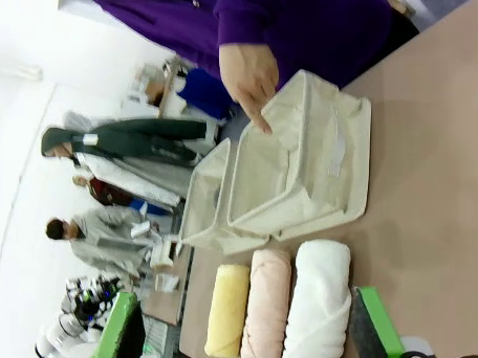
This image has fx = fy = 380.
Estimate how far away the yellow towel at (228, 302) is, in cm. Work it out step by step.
True span: about 21.0 cm
Edge pixels: (221, 357), (234, 265)
Span in the image = sqrt((234 - 221)^2 + (357 - 265)^2) = 93 px
Depth = focal length * true span / span in the image = 380 * 21.0 / 93 = 85.8 cm
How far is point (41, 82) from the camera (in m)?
5.033
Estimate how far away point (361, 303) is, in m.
0.126
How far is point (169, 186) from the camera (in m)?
2.131
